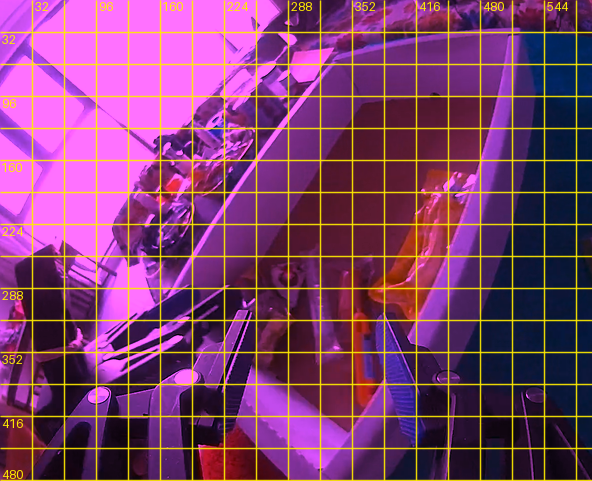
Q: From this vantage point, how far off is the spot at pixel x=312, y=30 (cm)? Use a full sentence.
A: The estimated depth of the spot at pixel x=312, y=30 from the camera is 129.6 centimetres.
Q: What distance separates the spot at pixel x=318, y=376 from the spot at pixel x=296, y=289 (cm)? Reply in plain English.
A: Straight-line distance, the spot at pixel x=318, y=376 to the spot at pixel x=296, y=289: 10.9 centimetres.
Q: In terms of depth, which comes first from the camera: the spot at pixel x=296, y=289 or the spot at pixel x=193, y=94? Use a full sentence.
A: Between the spot at pixel x=296, y=289 and the spot at pixel x=193, y=94, the one closer to the camera is the spot at pixel x=296, y=289.
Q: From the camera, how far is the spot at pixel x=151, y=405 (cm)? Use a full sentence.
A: Seen from the camera, the spot at pixel x=151, y=405 lies at a depth of 6.5 centimetres.
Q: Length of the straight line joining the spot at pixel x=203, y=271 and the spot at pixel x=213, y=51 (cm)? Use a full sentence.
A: The 3D distance between the spot at pixel x=203, y=271 and the spot at pixel x=213, y=51 comes to 329.3 centimetres.
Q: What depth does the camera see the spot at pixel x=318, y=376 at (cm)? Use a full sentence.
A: The spot at pixel x=318, y=376 appears at a camera distance of 28.5 centimetres.
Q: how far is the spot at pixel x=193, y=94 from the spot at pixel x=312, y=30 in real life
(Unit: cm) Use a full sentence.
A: The actual distance between the spot at pixel x=312, y=30 and the spot at pixel x=193, y=94 is close to 208.1 centimetres.
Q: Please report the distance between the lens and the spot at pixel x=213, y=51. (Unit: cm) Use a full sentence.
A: The estimated depth of the spot at pixel x=213, y=51 from the camera is 281.2 centimetres.
